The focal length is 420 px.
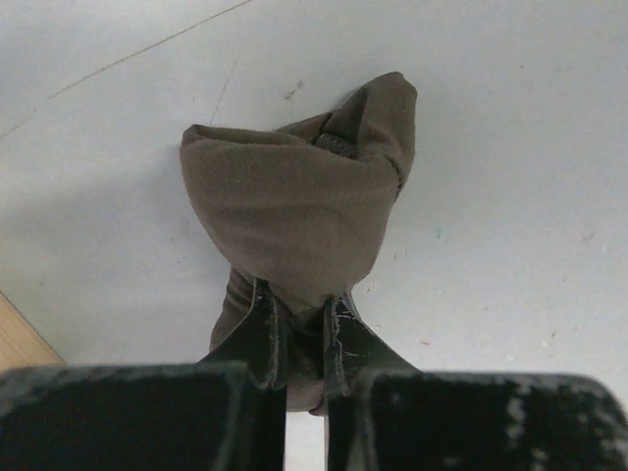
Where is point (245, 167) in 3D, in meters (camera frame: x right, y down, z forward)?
(-0.019, -0.019, 0.116)

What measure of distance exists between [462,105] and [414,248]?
0.167ft

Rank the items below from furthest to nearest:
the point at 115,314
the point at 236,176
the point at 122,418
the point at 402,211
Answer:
the point at 115,314
the point at 402,211
the point at 236,176
the point at 122,418

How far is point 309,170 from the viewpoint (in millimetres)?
113

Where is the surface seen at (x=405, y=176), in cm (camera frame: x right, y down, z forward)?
(2.7, -1.7, 12.3)

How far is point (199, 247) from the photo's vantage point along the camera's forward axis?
0.577 ft

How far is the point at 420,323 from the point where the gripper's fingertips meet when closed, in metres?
0.047

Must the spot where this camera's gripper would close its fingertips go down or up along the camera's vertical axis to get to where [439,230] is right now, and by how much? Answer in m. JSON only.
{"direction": "up", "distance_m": 0.021}

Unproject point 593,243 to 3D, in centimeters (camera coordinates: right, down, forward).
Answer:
(8.9, 0.3, 13.4)

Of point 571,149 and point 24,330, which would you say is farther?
point 24,330

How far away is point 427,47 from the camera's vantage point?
0.122 m

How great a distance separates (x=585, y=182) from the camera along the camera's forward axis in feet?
0.414

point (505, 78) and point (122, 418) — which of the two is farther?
point (505, 78)

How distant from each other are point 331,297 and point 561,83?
88 millimetres

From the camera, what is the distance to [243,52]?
0.446 ft

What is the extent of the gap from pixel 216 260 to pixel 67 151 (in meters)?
0.075

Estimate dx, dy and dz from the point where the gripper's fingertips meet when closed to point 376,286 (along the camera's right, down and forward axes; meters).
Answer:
(0.025, 0.000, 0.012)

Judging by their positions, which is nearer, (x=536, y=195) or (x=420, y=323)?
(x=536, y=195)

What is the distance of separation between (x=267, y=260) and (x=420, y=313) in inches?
2.87

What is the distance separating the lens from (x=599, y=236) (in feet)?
0.434

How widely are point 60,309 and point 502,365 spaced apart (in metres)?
0.212

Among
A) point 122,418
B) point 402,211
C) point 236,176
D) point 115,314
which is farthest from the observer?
point 115,314

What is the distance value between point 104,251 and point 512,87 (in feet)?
0.573

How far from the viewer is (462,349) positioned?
0.164 meters

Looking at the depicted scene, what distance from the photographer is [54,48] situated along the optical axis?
0.153 meters

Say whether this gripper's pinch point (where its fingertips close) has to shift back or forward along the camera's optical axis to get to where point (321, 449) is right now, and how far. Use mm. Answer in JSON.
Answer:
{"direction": "forward", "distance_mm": 58}

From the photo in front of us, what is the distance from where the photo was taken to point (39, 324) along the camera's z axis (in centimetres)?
22.6
